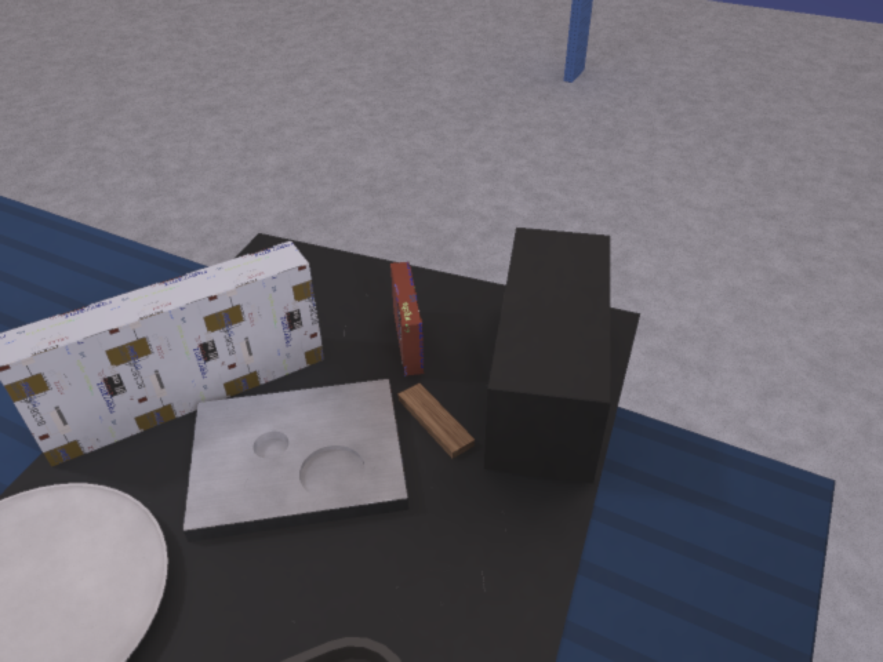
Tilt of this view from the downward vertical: 49 deg
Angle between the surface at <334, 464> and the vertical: 90 deg
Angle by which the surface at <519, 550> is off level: 0 deg
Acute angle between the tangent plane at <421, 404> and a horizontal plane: 1 deg
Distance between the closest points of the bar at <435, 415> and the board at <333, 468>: 6 millimetres
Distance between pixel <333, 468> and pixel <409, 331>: 124 millimetres
